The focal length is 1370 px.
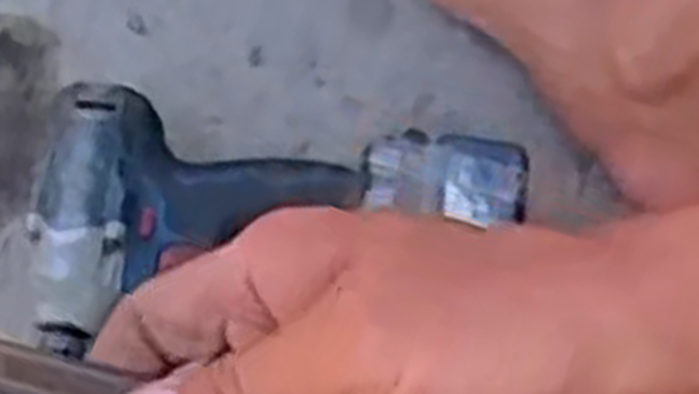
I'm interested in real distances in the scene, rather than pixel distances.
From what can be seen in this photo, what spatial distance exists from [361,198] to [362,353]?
14.64 inches

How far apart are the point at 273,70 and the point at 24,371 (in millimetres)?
443

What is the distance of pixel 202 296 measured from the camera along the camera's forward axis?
0.333 meters

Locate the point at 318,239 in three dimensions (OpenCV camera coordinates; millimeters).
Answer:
(-7, 10, 317)

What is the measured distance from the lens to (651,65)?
66.4cm

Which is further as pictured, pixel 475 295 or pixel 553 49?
pixel 553 49

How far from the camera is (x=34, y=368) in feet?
1.096

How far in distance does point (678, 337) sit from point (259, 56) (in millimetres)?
491

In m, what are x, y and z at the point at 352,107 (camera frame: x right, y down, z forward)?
(0.001, -0.049, 0.763)

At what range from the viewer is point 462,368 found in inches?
11.31

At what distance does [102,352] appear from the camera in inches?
13.49

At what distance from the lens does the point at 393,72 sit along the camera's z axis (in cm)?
76.3

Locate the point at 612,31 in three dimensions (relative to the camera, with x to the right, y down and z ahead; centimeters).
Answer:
(12.7, -8.0, 68.9)

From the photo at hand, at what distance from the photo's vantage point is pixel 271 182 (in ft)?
2.197

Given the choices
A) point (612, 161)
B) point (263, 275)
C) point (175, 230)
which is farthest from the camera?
point (612, 161)

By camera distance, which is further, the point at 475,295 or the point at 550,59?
the point at 550,59

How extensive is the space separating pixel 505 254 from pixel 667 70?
38.9 centimetres

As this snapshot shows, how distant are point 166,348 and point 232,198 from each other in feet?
1.091

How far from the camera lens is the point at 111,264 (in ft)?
2.149

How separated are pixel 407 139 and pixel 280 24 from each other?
132 millimetres

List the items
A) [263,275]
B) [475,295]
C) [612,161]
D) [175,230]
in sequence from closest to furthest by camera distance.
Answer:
1. [475,295]
2. [263,275]
3. [175,230]
4. [612,161]

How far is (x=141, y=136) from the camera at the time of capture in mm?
693
